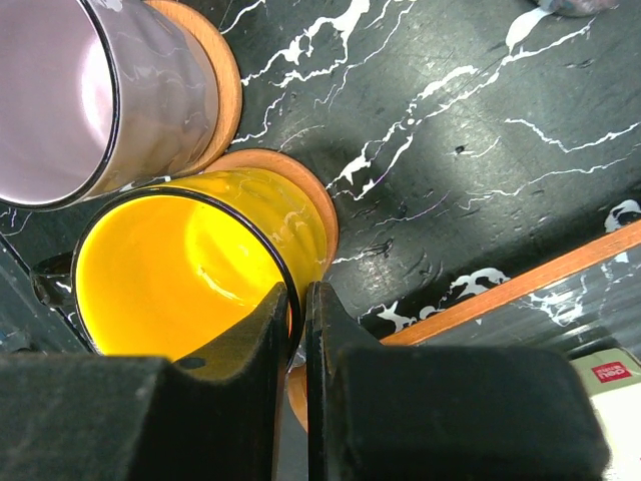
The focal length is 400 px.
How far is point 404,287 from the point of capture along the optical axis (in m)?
0.222

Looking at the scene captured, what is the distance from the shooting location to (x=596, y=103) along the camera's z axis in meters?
0.175

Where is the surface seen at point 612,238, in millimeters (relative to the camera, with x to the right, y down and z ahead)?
(123, -2, 165)

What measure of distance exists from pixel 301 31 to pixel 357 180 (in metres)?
0.079

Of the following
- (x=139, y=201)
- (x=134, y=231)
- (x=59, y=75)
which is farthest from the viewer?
(x=59, y=75)

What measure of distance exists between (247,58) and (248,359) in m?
0.177

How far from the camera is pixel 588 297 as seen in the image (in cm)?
20.0

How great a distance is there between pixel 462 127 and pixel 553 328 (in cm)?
11.7

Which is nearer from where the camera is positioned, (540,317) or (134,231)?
(134,231)

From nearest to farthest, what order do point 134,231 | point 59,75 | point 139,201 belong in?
point 139,201 → point 134,231 → point 59,75

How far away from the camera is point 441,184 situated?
20.1 centimetres

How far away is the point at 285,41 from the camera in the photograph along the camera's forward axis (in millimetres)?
197

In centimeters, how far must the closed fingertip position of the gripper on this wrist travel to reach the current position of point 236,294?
6.2

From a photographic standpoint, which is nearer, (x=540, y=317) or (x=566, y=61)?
(x=566, y=61)

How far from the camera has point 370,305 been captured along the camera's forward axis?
23.0cm

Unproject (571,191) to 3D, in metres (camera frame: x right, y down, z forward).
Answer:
(0.121, -0.025, 0.189)

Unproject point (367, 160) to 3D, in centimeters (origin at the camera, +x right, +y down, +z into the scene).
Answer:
(2.4, -4.3, 20.6)

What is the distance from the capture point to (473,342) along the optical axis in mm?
221

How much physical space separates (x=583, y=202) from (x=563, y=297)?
0.162 feet

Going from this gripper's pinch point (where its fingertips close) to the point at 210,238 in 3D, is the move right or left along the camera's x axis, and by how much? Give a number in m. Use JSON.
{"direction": "left", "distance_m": 0.046}

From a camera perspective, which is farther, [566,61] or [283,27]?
[283,27]

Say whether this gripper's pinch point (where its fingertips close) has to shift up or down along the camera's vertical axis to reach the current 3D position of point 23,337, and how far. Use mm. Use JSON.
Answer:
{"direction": "down", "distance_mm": 57}

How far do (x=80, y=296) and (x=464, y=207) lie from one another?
0.582 feet

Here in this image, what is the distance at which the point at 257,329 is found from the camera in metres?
0.094

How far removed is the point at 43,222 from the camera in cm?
26.7

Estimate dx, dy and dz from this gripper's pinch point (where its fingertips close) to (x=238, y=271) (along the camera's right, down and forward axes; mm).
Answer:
(-33, -3, 48)

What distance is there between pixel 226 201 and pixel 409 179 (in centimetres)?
10.8
